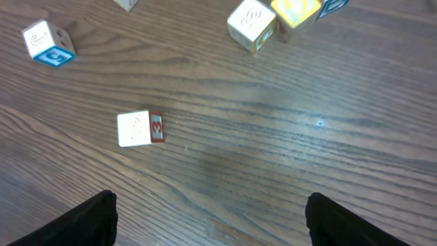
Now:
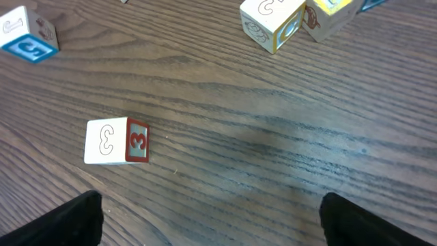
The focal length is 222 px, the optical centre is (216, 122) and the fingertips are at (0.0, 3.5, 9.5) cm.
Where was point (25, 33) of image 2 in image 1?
[52, 45]
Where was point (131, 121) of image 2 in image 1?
[151, 113]
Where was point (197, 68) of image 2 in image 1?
[196, 67]
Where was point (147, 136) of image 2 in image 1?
[162, 123]
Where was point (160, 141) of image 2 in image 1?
[172, 126]
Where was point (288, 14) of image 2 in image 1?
[263, 27]
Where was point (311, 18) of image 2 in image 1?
[281, 27]
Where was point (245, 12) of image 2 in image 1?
[231, 25]
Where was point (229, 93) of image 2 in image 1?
[222, 86]
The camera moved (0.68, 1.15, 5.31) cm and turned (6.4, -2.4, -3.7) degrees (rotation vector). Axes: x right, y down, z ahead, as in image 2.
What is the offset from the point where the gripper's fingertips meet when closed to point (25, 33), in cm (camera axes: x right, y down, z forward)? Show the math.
In image 1: (52, 45)
Lens distortion: small
Corrected for the turn = (52, 45) rotated by (-6.4, 2.4, 3.7) degrees = (75, 64)
Parallax in x = 75 - 25 = 50 px
Pixels from centre = 75 - 216 = -141 px
Depth = (focal length * move right - pixels from centre * move ahead) / parallax = (222 * 0.68 - (-141) * 5.31) / 50 = (150.96 - (-748.71)) / 50 = 899.67 / 50 = 18.0 cm
Right of the camera = (x - centre x) * depth / focal length = (25 - 216) * 18.0 / 222 = -15.5 cm
Down from the camera = (y - centre y) * depth / focal length = (33 - 122) * 18.0 / 222 = -7.2 cm
Offset = (right, down, depth) - fingertips = (-15.5, -7.2, 18.0) - (0.0, 3.5, 9.5) = (-15.5, -10.7, 8.5) cm
Between the fingers? no
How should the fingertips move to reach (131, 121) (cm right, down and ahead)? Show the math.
In image 1: (151, 113)
Lens distortion: small
Corrected for the turn = (151, 113) rotated by (-6.4, 2.4, 3.7) degrees = (161, 134)
Parallax in x = 161 - 131 = 30 px
Pixels from centre = 161 - 216 = -55 px
Depth = (focal length * move right - pixels from centre * move ahead) / parallax = (222 * 0.68 - (-55) * 5.31) / 30 = (150.96 - (-292.05)) / 30 = 443.01 / 30 = 14.8 cm
Right of the camera = (x - centre x) * depth / focal length = (131 - 216) * 14.8 / 222 = -5.7 cm
Down from the camera = (y - centre y) * depth / focal length = (121 - 122) * 14.8 / 222 = -0.1 cm
Offset = (right, down, depth) - fingertips = (-5.7, -0.1, 14.8) - (0.0, 3.5, 9.5) = (-5.7, -3.6, 5.3) cm
Between the fingers? no
